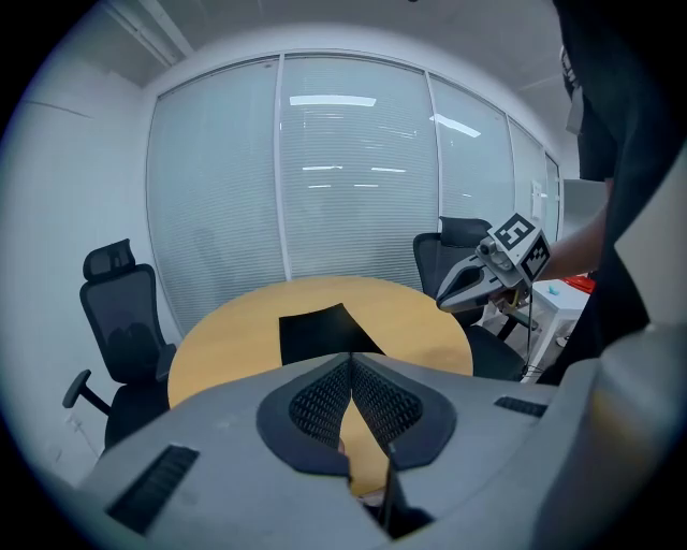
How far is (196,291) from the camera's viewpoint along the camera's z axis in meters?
0.93

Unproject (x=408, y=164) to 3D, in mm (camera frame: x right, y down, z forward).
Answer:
(423, -738, 927)

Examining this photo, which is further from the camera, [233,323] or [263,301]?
[263,301]

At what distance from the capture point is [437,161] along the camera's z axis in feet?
3.08

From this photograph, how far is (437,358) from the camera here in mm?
347

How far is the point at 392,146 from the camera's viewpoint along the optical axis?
2.876 ft

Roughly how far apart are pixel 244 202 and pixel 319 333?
0.89 metres

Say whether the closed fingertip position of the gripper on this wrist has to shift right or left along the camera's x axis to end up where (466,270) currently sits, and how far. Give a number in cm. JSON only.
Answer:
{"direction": "right", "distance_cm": 20.4}

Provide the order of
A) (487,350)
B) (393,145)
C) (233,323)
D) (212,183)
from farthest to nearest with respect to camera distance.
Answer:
(393,145)
(212,183)
(487,350)
(233,323)

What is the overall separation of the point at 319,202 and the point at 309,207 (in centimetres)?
6.6

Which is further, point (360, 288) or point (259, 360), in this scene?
point (360, 288)

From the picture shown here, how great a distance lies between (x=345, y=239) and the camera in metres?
1.01

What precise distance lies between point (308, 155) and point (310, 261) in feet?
2.15

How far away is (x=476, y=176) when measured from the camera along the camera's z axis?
3.307 feet

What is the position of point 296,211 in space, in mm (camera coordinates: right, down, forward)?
(-290, -381, 911)

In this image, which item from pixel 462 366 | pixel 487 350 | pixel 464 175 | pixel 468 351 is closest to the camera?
pixel 462 366

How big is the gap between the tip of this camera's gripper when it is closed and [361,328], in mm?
394

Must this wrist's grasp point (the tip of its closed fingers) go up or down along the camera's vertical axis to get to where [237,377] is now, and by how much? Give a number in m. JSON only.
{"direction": "down", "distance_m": 0.191}

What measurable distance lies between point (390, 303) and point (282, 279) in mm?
705

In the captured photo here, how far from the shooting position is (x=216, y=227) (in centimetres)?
84.2

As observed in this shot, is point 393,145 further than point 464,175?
No

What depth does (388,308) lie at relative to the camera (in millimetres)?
601

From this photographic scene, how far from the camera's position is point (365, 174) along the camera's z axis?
2.988 feet

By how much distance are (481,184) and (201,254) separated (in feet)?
7.28

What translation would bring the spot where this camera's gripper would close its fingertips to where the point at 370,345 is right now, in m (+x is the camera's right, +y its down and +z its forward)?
(0.060, 0.137, 0.302)

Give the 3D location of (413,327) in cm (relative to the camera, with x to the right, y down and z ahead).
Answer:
(21.8, 16.8, 48.1)

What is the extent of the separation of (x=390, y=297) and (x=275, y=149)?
3.418 feet
